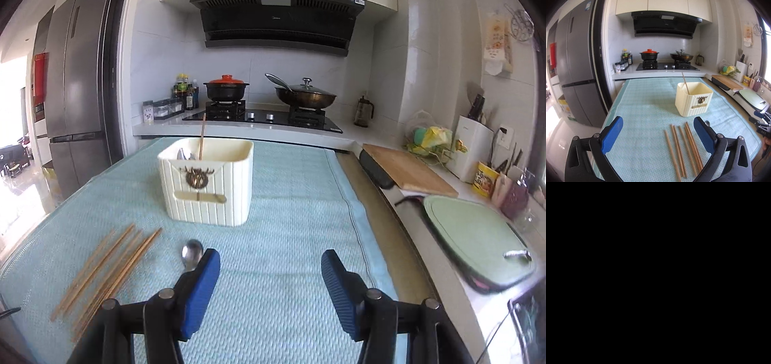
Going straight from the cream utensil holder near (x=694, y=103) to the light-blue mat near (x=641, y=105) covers 27.4 cm.
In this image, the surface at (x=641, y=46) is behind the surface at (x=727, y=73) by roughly 38.4 cm.
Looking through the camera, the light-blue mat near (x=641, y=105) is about 47.3 cm away.
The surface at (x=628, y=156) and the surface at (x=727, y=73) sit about 119.8 cm from each other.
